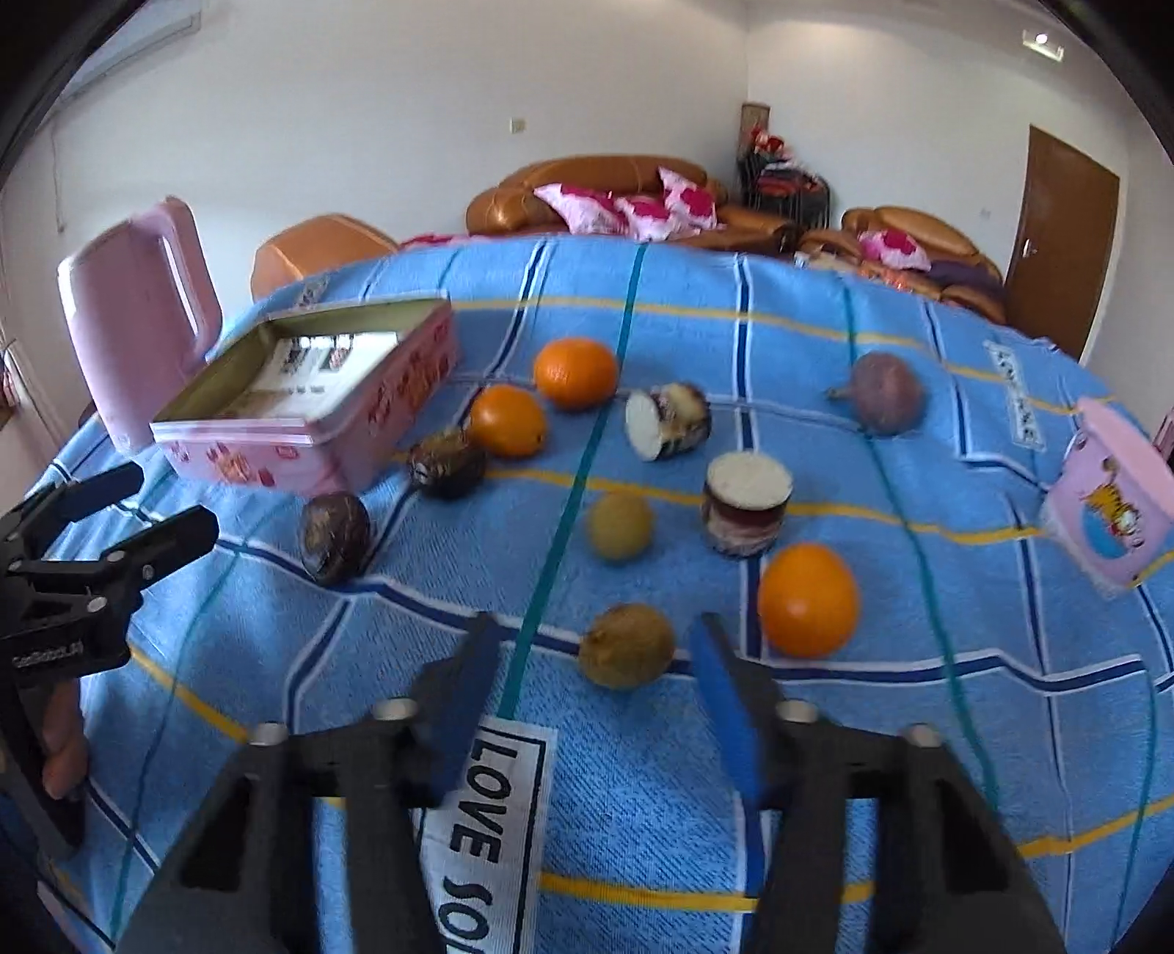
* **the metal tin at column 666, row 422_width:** 4.2 centimetres.
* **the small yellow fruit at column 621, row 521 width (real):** 2.5 centimetres.
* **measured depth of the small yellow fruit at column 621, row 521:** 16.5 centimetres.
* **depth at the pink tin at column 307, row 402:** 27.1 centimetres.
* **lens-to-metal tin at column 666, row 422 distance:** 19.9 centimetres.
